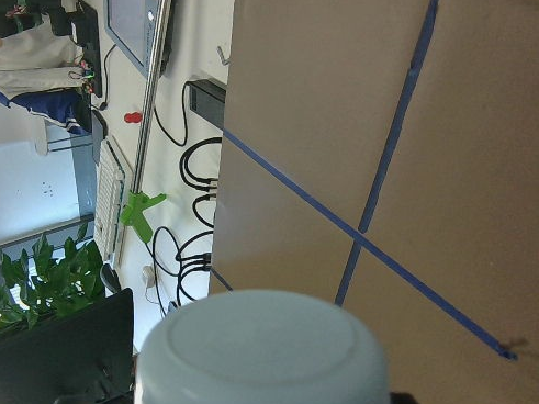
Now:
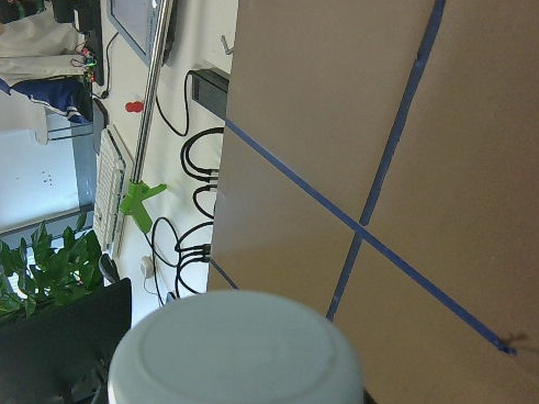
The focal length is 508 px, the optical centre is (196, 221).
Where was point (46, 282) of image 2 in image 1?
[48, 293]
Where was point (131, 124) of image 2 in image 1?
[130, 135]
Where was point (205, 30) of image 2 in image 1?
[202, 41]
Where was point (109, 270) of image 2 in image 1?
[110, 280]
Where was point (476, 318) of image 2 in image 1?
[476, 324]
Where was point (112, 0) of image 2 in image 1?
[109, 13]
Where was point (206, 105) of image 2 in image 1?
[204, 115]
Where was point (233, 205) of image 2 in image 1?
[232, 214]
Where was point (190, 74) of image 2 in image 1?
[187, 84]
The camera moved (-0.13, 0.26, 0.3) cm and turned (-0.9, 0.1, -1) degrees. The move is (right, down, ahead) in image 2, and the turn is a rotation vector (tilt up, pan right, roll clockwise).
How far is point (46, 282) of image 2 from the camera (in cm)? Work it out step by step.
Same point in image 1: (48, 293)
Lens distortion: small
With the camera's turn undone = (48, 293) rotated by (0.9, -0.1, 1) degrees = (46, 282)
Shift in x = 46 − 46 = 0 px, too small to triangulate
Depth by eye ≈ 287.9 cm
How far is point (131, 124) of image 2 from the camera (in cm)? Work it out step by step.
Same point in image 1: (130, 135)
Lens distortion: small
With the camera's turn undone = (130, 135) rotated by (0.9, -0.1, 1) degrees = (130, 126)
Shift in y = 126 − 124 = 2 px, too small to triangulate
Depth by eye ≈ 109.5 cm
